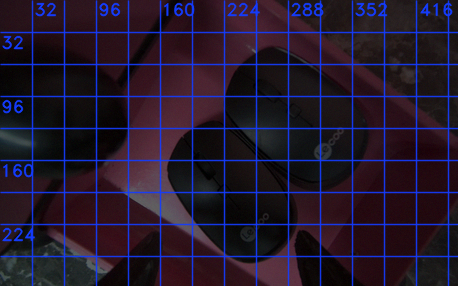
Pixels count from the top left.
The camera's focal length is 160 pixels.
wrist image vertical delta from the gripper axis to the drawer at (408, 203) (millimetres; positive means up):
+15
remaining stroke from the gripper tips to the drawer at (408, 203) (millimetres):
12
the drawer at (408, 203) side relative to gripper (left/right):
right
